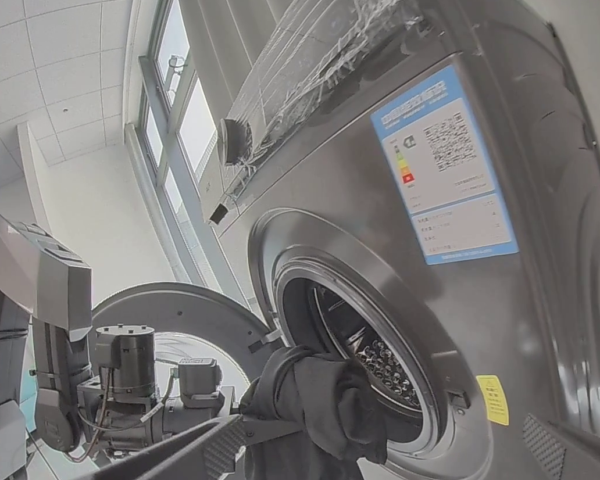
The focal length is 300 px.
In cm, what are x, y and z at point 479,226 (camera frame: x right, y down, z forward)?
(10.0, -0.9, 15.0)

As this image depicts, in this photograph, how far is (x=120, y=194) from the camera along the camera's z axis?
371.4cm

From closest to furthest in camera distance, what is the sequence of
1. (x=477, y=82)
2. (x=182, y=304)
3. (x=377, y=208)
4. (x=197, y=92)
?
(x=477, y=82) → (x=377, y=208) → (x=182, y=304) → (x=197, y=92)

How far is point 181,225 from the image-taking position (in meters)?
3.742

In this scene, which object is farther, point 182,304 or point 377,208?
point 182,304

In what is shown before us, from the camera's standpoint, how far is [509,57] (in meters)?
0.159

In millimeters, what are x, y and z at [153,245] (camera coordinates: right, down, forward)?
(-1838, 46, 3757)

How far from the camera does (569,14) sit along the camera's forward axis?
0.281m

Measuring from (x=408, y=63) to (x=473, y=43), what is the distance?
0.039 metres

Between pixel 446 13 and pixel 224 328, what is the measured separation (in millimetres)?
535

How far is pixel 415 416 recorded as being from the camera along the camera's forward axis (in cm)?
40.4

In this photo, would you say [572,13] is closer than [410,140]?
No

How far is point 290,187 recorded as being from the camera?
309 millimetres

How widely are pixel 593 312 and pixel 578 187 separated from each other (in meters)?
0.117

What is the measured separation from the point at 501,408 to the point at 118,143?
469.4cm

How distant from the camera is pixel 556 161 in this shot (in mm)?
171

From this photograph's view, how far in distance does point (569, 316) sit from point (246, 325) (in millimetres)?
497

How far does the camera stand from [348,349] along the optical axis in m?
0.567

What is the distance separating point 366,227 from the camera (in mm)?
236

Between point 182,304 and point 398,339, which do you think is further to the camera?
point 182,304

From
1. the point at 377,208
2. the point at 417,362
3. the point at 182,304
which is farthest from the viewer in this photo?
the point at 182,304

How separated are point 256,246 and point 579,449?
45.3cm

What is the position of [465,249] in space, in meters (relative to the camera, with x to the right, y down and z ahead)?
(0.098, 0.005, 0.163)
